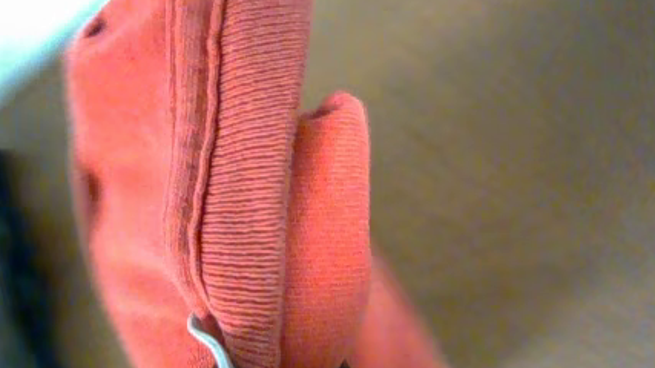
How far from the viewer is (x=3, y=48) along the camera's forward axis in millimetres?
344

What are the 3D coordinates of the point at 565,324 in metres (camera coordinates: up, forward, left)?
(-0.058, 0.212, -0.097)

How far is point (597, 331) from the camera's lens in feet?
0.680

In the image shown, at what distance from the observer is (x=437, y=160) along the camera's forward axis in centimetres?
23.2

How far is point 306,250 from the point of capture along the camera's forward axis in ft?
0.259

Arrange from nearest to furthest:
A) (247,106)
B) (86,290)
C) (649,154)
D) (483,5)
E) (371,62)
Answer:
1. (247,106)
2. (649,154)
3. (483,5)
4. (371,62)
5. (86,290)

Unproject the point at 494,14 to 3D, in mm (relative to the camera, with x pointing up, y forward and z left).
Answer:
(72, 219, -71)

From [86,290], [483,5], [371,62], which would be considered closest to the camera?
[483,5]

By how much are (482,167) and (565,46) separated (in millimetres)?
58

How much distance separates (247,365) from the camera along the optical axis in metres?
0.075

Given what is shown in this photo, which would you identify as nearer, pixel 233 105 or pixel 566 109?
pixel 233 105

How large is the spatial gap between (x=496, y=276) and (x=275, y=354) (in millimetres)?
169

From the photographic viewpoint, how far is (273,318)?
0.075 metres

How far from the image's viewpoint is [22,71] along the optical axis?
14.36 inches

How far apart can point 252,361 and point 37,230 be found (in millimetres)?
358

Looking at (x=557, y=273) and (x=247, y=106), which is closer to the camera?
(x=247, y=106)

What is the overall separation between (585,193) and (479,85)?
0.203 ft

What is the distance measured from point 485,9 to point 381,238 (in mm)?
112

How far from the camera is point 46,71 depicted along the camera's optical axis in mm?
351

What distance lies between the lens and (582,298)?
209 millimetres

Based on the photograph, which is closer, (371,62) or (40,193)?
(371,62)

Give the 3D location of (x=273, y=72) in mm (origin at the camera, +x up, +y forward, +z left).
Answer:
(18, 79, 9)
